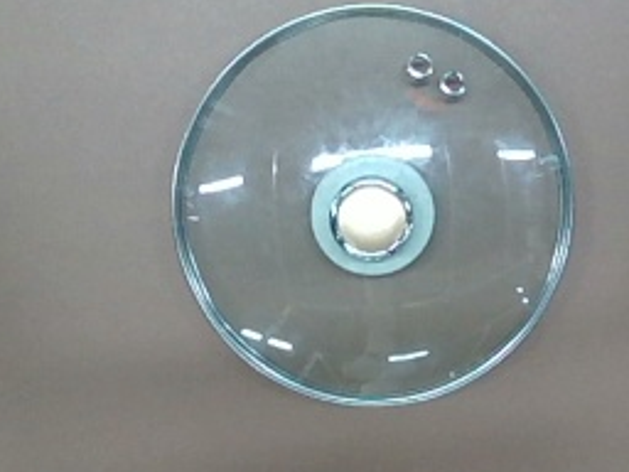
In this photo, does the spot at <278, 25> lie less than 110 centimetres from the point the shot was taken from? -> yes
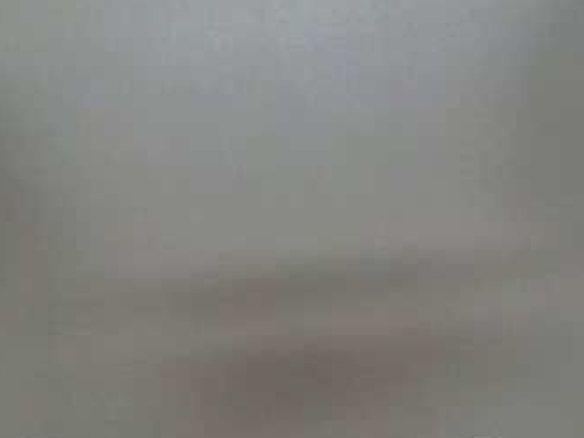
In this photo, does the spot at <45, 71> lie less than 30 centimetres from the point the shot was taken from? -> no
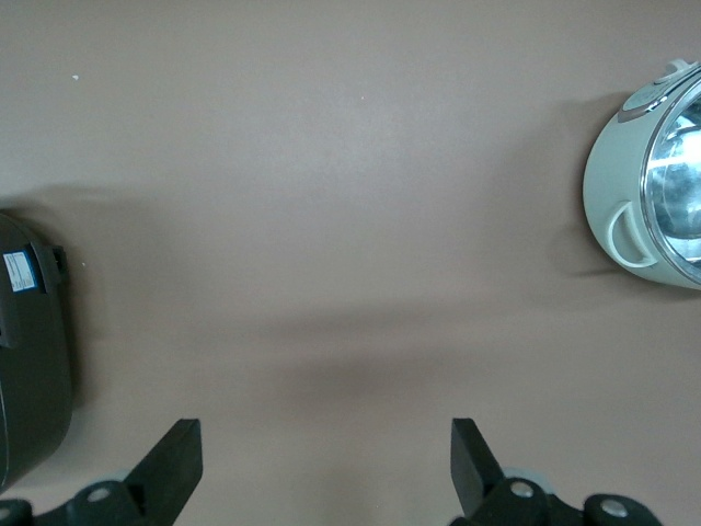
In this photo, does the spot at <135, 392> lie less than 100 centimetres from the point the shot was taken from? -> yes
